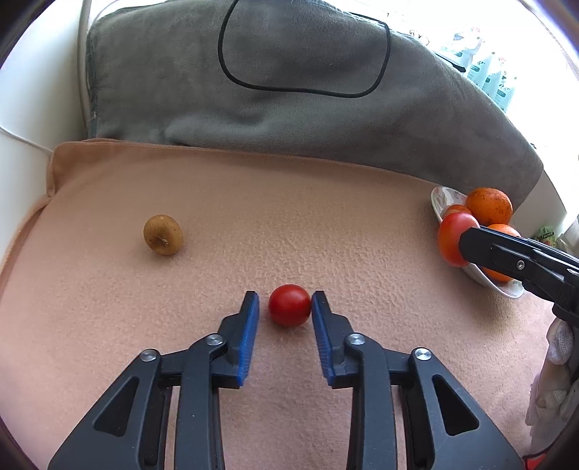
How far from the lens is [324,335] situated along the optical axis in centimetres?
8.1

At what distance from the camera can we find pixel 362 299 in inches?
5.70

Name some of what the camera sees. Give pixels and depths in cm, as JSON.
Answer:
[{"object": "soft peach fleece blanket", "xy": [253, 224], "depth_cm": 17.2}]

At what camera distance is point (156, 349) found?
98 millimetres

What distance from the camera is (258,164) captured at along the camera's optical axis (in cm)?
22.8

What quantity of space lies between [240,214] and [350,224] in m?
0.096

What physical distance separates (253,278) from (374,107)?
19.9 cm

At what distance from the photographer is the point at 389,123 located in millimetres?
191

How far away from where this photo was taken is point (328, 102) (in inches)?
7.36

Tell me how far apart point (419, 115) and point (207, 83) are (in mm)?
226

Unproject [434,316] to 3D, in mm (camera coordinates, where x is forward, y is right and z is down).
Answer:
(142, 120, 61)

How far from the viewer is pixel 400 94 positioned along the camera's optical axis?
172 millimetres

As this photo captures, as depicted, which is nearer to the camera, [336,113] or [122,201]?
[122,201]

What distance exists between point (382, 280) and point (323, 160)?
14.7 centimetres

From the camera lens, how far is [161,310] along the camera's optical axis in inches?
4.50

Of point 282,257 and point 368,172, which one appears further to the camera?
point 368,172

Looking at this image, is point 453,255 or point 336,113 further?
point 336,113

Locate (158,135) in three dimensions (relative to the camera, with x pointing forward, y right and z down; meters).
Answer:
(0.207, -0.148, -0.122)
